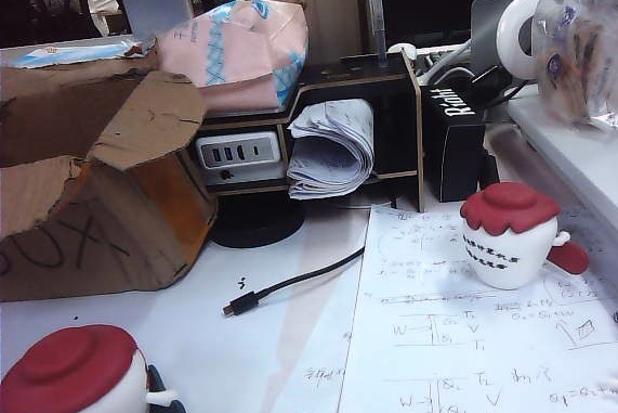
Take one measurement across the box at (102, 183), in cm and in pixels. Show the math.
Real size ≈ 19.0 cm
Endpoints: (95, 62), (110, 291)
Size in pixels = √((110 − 95)² + (291 − 62)²) = 229 px
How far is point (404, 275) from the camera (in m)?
0.399
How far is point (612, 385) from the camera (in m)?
0.284
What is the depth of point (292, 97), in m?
0.492
